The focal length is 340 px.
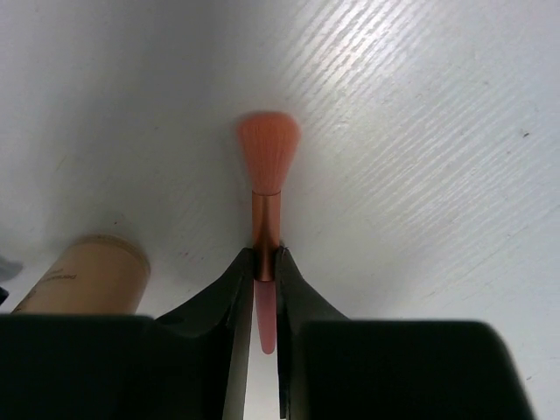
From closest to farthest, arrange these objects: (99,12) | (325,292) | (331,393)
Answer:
(331,393)
(99,12)
(325,292)

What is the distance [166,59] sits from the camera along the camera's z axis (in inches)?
4.29

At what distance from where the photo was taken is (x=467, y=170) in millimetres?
134

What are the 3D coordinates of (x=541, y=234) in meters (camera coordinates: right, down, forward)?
(0.117, 0.009, 0.152)

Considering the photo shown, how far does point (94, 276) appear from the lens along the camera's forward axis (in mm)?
123

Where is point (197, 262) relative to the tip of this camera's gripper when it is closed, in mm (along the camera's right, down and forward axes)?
(-30, 4, 0)

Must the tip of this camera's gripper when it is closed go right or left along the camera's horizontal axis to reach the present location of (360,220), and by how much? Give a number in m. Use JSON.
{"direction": "right", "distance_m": 0.040}

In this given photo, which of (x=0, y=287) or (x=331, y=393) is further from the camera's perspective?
(x=0, y=287)

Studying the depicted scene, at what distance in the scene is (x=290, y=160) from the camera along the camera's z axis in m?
0.126

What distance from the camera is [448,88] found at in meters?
0.118

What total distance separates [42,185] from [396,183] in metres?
0.136

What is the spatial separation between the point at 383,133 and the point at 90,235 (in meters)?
0.123

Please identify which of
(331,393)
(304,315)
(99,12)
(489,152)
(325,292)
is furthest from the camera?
(325,292)

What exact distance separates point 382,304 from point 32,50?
171mm

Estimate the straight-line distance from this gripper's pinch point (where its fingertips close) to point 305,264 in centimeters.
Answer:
1.9

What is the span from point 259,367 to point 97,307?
102mm

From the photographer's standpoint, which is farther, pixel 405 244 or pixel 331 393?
pixel 405 244

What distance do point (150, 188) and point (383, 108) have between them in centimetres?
9.1

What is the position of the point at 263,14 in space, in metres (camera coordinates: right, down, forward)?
(-0.005, -0.062, 0.104)

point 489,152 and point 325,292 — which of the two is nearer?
point 489,152

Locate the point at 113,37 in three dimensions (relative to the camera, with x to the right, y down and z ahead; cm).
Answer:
(-5.2, -5.5, 10.5)

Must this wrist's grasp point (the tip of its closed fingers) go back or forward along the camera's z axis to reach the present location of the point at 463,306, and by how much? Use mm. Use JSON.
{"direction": "forward", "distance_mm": 23}

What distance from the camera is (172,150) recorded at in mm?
124

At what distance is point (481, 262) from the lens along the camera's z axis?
0.158 m

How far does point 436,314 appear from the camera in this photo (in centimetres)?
17.3

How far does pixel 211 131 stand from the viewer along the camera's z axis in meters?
0.121
